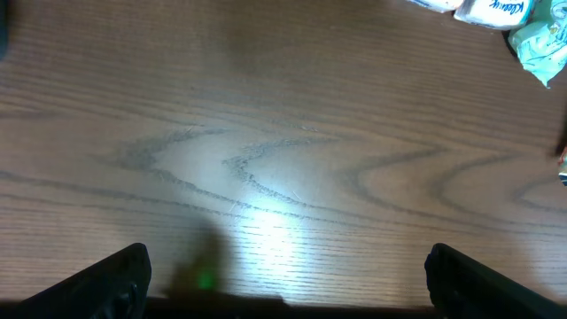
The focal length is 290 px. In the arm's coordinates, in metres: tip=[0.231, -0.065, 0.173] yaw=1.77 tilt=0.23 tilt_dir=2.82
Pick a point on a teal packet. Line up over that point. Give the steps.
Teal packet: pixel (538, 41)
Where the gripper would land: (261, 147)
Error right in the picture ≈ 0.238 m
Error up in the picture ≈ 0.097 m
Picture right, in the arm's axes = (cos(yaw), sin(yaw)) = (cos(1.77), sin(1.77)) = (-0.198, 0.980)
Picture up, in the arm's axes = (-sin(yaw), cos(yaw)) = (-0.980, -0.198)
Move = error right × picture right + error up × picture up = 0.238 × (-0.198, 0.980) + 0.097 × (-0.980, -0.198) = (-0.142, 0.214) m
Goal = tip + move = (0.231, -0.065) + (-0.142, 0.214) = (0.089, 0.149) m
Distance to move = √((-0.142)² + 0.214²) = 0.257 m
Lined up to begin with (within 0.02 m)? 0.257 ≥ 0.02, so no
